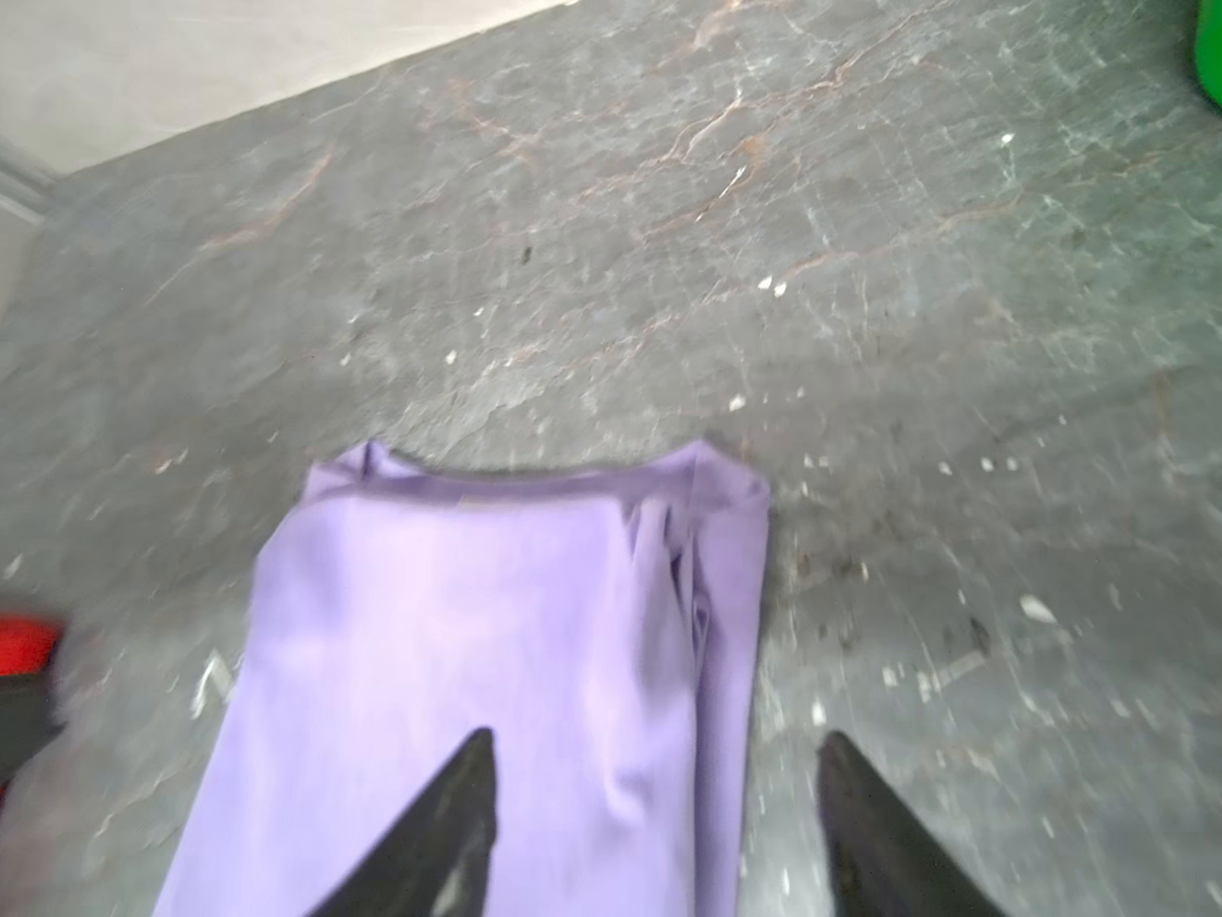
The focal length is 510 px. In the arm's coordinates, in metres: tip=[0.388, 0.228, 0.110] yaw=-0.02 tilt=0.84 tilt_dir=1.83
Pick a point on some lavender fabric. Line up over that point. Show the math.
Lavender fabric: pixel (547, 609)
Where the gripper would land: (737, 701)
Error right in the image: about -0.065 m
Error up in the image: about 0.030 m
Image right, in the arm's axes = (cos(yaw), sin(yaw)) = (cos(-0.02), sin(-0.02)) = (1.000, -0.020)
Image up, in the arm's axes = (-sin(yaw), cos(yaw)) = (0.020, 1.000)
Move = error right * image right + error up * image up = -0.065 * (1.000, -0.020) + 0.030 * (0.020, 1.000) = (-0.064, 0.031) m
New position = tip + move = (0.388, 0.228) + (-0.064, 0.031) = (0.324, 0.259) m
Length of the move = sqrt((-0.064)^2 + 0.031^2) = 0.071 m
Already lined up (within 0.02 m)? 0.071 >= 0.02, so no
